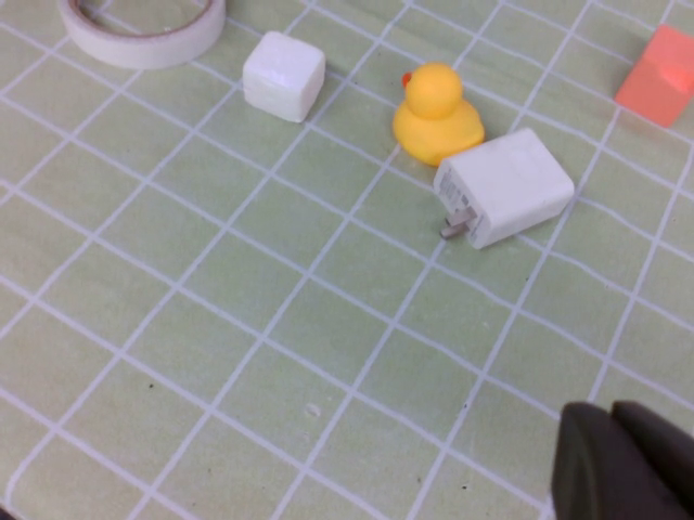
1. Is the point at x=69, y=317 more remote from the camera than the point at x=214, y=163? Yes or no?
No
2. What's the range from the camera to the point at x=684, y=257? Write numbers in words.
Thirty-seven centimetres
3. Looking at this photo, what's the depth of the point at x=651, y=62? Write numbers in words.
Thirty-nine centimetres
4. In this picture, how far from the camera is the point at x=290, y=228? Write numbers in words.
Thirty-five centimetres
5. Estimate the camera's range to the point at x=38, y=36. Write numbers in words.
Thirty-nine centimetres
